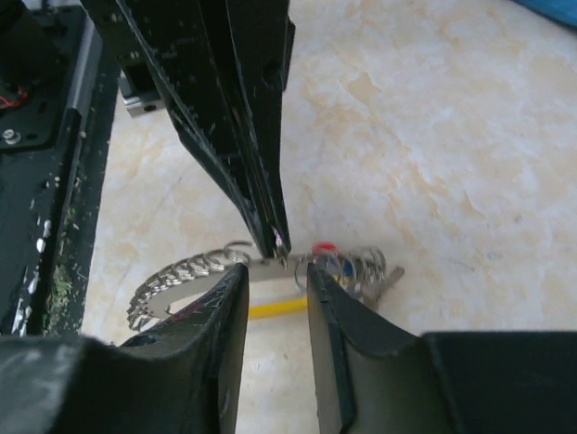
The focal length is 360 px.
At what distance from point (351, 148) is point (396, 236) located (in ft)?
0.289

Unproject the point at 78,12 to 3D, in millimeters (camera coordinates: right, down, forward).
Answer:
(-237, -231, 410)

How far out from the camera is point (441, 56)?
354 mm

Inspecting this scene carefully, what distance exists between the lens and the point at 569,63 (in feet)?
1.109

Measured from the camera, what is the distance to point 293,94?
1.138 ft

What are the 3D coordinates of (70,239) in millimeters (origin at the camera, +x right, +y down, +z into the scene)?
(-191, 20, 317)

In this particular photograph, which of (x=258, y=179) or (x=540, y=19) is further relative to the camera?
(x=540, y=19)

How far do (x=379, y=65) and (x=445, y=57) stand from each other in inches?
2.55

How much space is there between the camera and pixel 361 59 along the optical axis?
0.361 m

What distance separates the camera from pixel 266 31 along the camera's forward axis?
0.115m

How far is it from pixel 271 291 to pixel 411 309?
0.100 metres

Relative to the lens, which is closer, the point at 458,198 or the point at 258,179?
the point at 258,179

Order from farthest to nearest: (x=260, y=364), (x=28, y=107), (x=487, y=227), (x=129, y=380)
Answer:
1. (x=28, y=107)
2. (x=487, y=227)
3. (x=260, y=364)
4. (x=129, y=380)

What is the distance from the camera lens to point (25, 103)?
13.96 inches

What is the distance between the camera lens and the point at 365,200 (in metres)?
0.293

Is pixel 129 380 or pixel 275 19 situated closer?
pixel 129 380

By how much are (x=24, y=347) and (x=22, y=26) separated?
0.414 m

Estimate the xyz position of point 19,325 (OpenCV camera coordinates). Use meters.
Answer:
(-0.202, 0.081, 0.268)

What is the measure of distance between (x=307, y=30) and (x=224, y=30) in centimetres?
30.6

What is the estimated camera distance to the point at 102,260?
0.288 metres

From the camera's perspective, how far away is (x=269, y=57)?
0.121 metres

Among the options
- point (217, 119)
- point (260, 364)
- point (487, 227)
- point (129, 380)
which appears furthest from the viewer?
point (487, 227)

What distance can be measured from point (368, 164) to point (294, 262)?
0.162 meters
